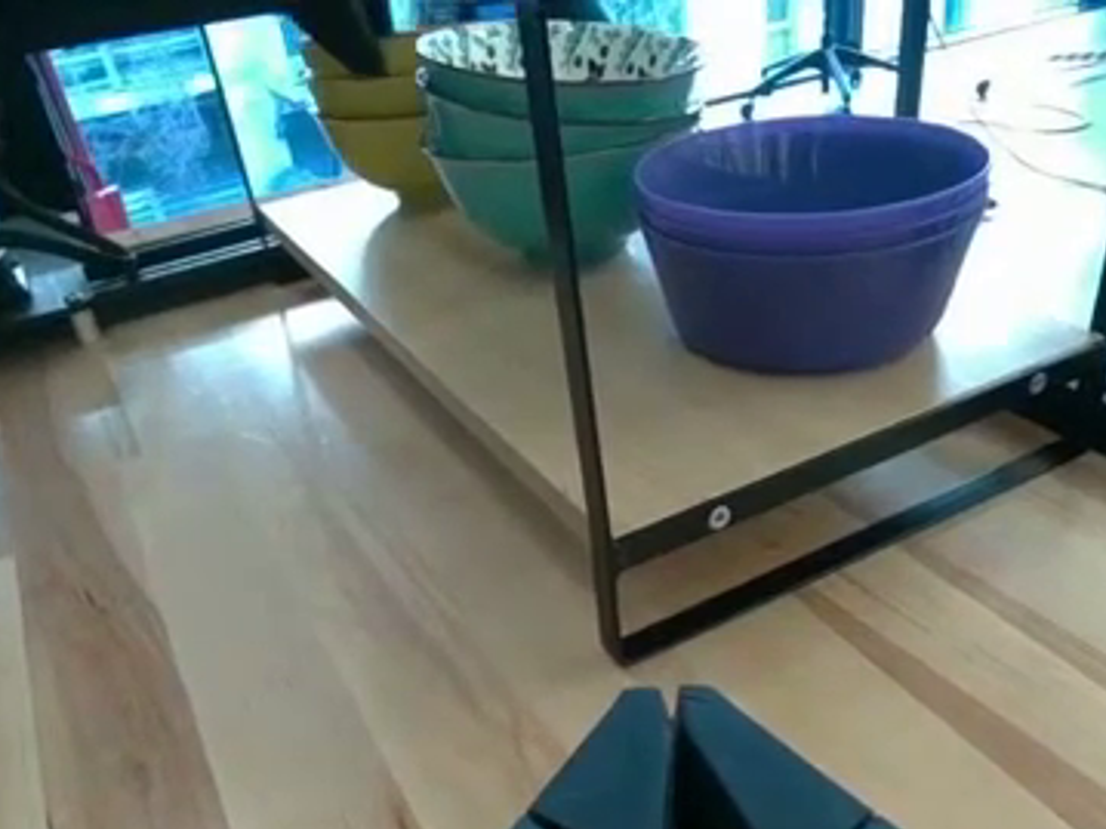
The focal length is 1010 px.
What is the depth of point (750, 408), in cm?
32.3
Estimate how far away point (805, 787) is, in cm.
7.9
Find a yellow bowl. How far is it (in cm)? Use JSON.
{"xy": [374, 143], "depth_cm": 48.0}
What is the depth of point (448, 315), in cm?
40.5
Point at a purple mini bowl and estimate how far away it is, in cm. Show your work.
Location: (780, 312)
Endpoints: (664, 297), (951, 295)
Size in pixels = √((951 − 664)² + (297 − 295)²) = 287 px
Real size ≈ 9.3 cm
Distance = focal length × real size ÷ size in pixels = 1010 × 9.3 ÷ 287 = 32.7 cm
